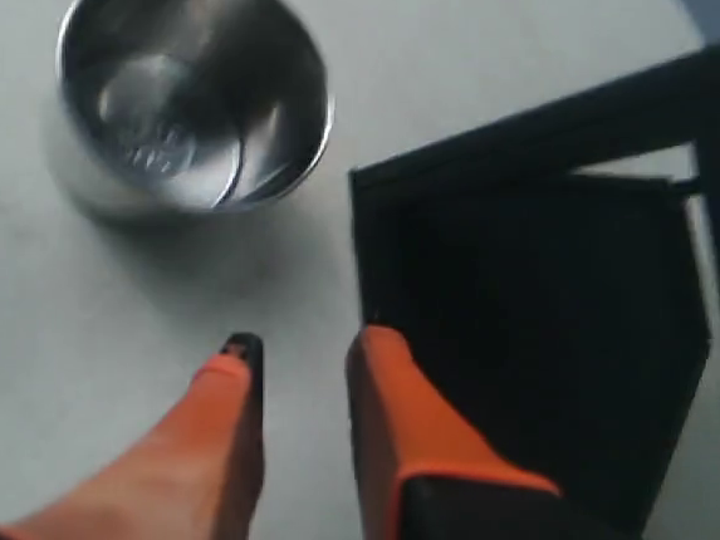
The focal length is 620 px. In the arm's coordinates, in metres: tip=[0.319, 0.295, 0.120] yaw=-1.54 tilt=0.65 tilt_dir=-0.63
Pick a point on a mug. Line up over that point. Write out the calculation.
Mug: pixel (194, 81)
Where the gripper would land: (161, 340)
Error right in the picture ~ 0.004 m
Error up in the picture ~ 0.098 m
Picture right, in the arm's axes = (cos(yaw), sin(yaw)) = (cos(-1.54), sin(-1.54)) = (0.031, -1.000)
Picture up, in the arm's axes = (-sin(yaw), cos(yaw)) = (1.000, 0.031)
Move = error right * picture right + error up * picture up = 0.004 * (0.031, -1.000) + 0.098 * (1.000, 0.031) = (0.098, -0.001) m
New position = tip + move = (0.319, 0.295) + (0.098, -0.001) = (0.417, 0.294) m
Distance to move = sqrt(0.098**2 + (-0.001)**2) = 0.098 m
Lined up before moving (within 0.02 m)? 0.098 >= 0.02, so no
